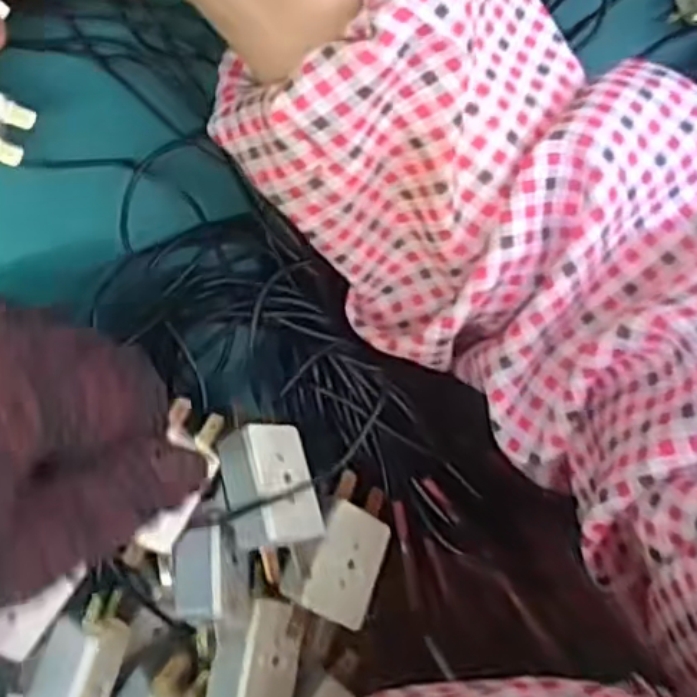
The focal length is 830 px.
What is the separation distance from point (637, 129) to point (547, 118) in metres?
0.028

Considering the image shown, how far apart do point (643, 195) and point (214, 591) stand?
0.628ft

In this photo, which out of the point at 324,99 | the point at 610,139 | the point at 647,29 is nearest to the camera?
the point at 324,99

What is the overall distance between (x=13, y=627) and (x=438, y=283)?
0.610 ft

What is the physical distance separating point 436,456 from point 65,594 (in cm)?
14.9

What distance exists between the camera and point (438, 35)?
234 millimetres

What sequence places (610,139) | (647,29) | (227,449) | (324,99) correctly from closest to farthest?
(324,99) < (610,139) < (227,449) < (647,29)

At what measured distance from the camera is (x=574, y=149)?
0.269 metres

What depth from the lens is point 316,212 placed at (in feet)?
0.881

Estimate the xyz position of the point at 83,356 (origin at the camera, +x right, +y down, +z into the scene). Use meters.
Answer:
(-0.082, 0.002, 0.252)

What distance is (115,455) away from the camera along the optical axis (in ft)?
0.836

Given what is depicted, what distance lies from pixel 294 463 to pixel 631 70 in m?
0.179

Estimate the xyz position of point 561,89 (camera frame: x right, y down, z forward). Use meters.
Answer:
(0.072, -0.091, 0.290)

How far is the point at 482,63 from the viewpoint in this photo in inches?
10.94

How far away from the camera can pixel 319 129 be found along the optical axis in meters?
0.246

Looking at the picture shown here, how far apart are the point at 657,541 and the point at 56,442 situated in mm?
172

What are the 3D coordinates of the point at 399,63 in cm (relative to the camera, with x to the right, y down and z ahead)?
(1.5, -8.4, 23.8)

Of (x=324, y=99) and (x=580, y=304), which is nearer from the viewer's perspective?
(x=324, y=99)

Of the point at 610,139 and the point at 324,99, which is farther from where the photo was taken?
the point at 610,139

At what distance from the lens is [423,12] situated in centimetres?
23.0

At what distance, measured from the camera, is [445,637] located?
36.8 cm

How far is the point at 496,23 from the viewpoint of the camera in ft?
0.928
